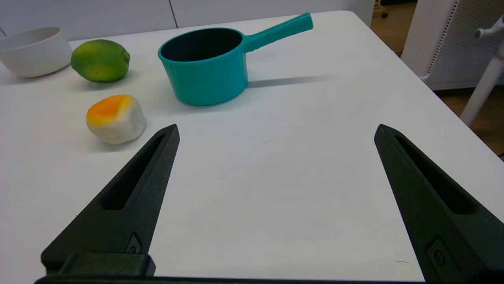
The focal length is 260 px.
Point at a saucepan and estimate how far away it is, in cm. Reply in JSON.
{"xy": [214, 80], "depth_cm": 31.1}
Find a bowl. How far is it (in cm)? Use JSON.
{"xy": [36, 50], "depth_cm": 43.2}
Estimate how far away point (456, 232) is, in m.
0.071
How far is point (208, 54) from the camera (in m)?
0.403
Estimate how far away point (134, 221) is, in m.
0.079
